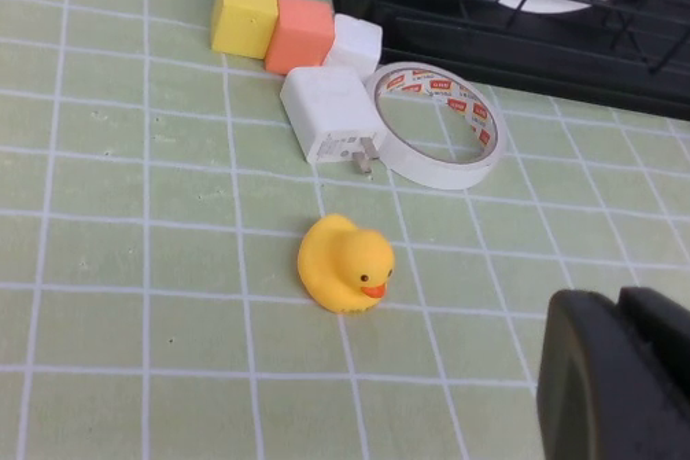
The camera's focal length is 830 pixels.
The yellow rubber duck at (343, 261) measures 0.05m across.
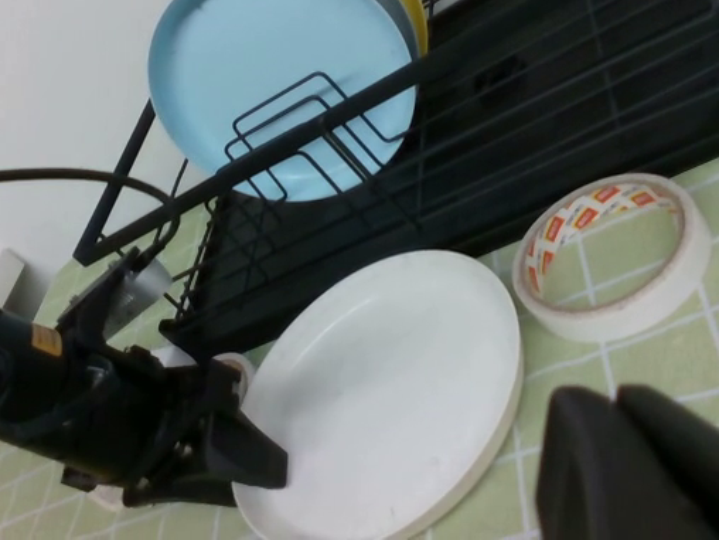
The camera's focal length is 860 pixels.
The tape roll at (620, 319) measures 0.09m across.
